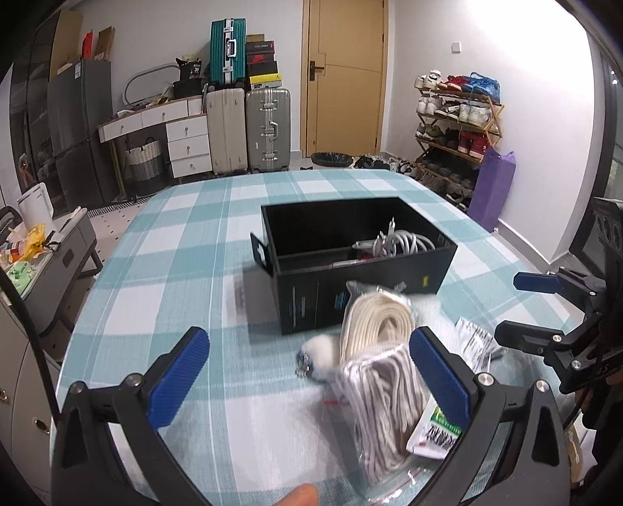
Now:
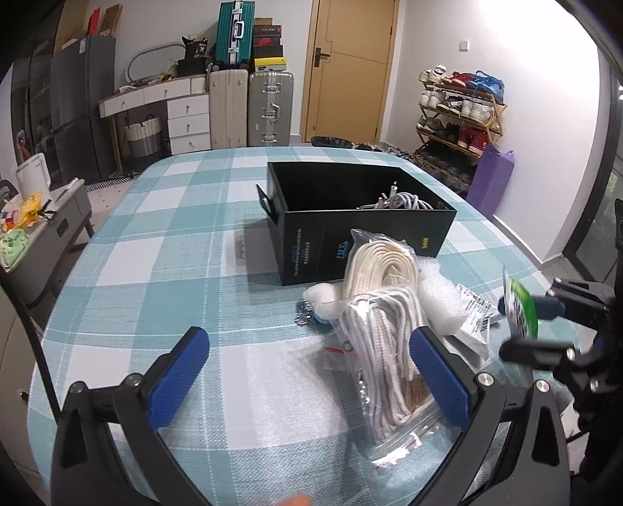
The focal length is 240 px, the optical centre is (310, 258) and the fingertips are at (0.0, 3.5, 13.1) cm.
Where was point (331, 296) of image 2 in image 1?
[328, 351]
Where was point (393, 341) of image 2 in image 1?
[387, 399]
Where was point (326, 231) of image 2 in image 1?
[320, 286]
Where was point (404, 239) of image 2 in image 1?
[402, 282]
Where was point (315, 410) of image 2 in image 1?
[315, 457]
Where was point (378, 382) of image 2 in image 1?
[371, 436]
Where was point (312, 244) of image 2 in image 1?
[307, 298]
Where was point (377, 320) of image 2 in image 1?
[370, 383]
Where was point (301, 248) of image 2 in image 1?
[297, 304]
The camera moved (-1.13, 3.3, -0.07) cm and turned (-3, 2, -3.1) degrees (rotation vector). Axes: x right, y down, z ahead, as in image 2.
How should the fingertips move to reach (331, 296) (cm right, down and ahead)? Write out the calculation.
Same point in image 1: (328, 351)
Lens distortion: too large to triangulate
Depth ≈ 17.7 cm
Right of the camera = (x - centre x) · depth / focal length = (331 - 310) · 17.7 / 240 = 1.5 cm
Down from the camera = (y - centre y) · depth / focal length = (296 - 258) · 17.7 / 240 = 2.8 cm
From the fingertips = (right, down, depth) - fingertips = (1.5, 2.8, 17.7) - (0.0, 3.5, 13.1) = (1.5, -0.7, 4.6) cm
Is that point where the fingertips would close? no
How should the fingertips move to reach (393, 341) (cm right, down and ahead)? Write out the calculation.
Same point in image 1: (387, 399)
Lens distortion: too large to triangulate
Depth ≈ 12.6 cm
Right of the camera ≈ 4.8 cm
Down from the camera ≈ 4.8 cm
From the fingertips = (right, down, depth) - fingertips = (4.8, 4.8, 12.6) - (0.0, 3.5, 13.1) = (4.8, 1.3, -0.5) cm
Is that point where the fingertips would close? maybe
